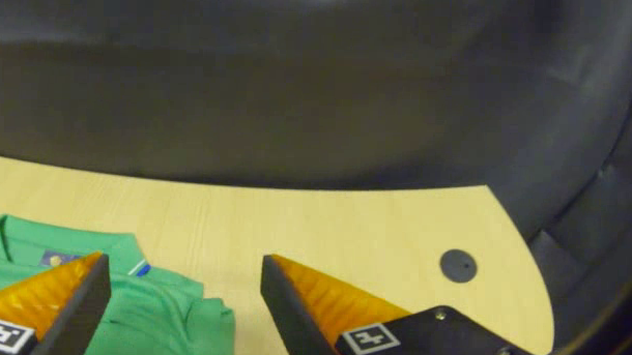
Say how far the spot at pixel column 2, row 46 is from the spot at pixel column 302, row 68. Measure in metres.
About 0.31 m

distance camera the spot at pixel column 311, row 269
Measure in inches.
About 6 in

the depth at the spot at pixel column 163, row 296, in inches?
About 9 in

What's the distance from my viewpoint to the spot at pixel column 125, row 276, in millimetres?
About 234 mm

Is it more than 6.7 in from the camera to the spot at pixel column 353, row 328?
No

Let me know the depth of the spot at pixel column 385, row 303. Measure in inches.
About 5 in

